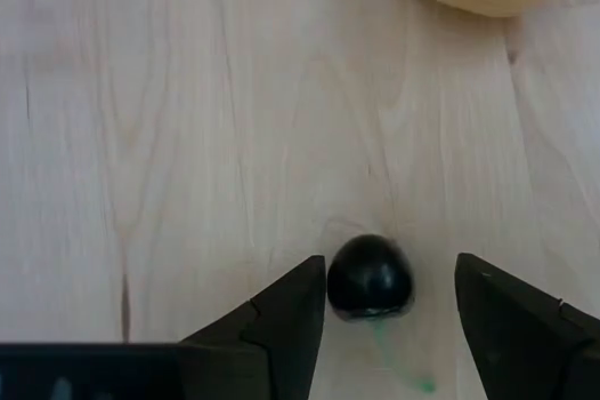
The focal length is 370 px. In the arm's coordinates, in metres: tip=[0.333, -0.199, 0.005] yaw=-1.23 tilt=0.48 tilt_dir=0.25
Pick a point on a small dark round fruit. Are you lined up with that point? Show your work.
Small dark round fruit: pixel (370, 273)
Spot straight below the gripper: (383, 273)
Gap right in the picture: about -0.004 m
Gap up in the picture: about 0.000 m
Picture right, in the arm's axes = (cos(yaw), sin(yaw)) = (cos(-1.23), sin(-1.23)) = (0.334, -0.942)
Picture up, in the arm's axes = (-sin(yaw), cos(yaw)) = (0.942, 0.334)
Move = gap right * picture right + gap up * picture up = -0.004 * (0.334, -0.942) + 0.000 * (0.942, 0.334) = (-0.001, 0.004) m
Goal = tip + move = (0.333, -0.199) + (-0.001, 0.004) = (0.332, -0.195) m
Length of the move = sqrt((-0.001)^2 + 0.004^2) = 0.004 m
Lined up (within 0.02 m)? 0.004 < 0.02, so yes
